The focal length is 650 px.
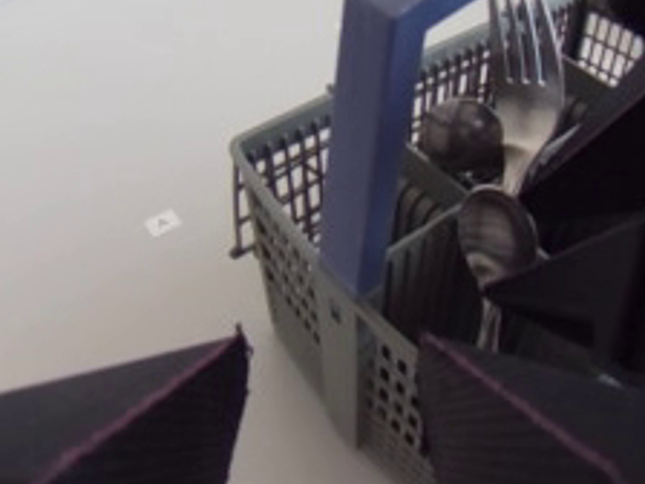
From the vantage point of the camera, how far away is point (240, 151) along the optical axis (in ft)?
0.756

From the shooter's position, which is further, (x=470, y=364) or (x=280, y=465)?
(x=280, y=465)

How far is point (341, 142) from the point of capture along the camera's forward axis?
157mm

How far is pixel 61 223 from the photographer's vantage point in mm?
371

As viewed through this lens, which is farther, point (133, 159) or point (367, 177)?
point (133, 159)

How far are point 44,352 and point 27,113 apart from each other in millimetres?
212

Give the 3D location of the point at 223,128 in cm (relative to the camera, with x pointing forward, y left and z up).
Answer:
(42.1, 6.5, 7.4)

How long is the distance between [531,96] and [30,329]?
10.64 inches

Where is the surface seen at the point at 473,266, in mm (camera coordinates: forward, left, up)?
(212, -50, -9)

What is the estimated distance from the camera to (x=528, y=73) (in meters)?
0.204

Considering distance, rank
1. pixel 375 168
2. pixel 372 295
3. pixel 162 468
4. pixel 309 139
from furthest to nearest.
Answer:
1. pixel 309 139
2. pixel 372 295
3. pixel 375 168
4. pixel 162 468

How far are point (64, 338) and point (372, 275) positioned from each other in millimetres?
206

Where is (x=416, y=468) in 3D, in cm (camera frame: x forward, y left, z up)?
(23.7, -3.5, -8.6)

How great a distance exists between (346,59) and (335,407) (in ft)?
0.545

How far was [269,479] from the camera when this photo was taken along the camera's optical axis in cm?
27.0

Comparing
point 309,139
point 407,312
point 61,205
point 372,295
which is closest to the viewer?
point 372,295

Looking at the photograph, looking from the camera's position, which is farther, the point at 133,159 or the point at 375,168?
the point at 133,159

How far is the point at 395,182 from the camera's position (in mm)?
159

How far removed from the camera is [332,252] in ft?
0.602

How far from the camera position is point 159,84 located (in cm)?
45.7

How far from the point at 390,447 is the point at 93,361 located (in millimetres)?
155

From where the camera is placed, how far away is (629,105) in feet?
0.495

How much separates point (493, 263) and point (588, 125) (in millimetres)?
56
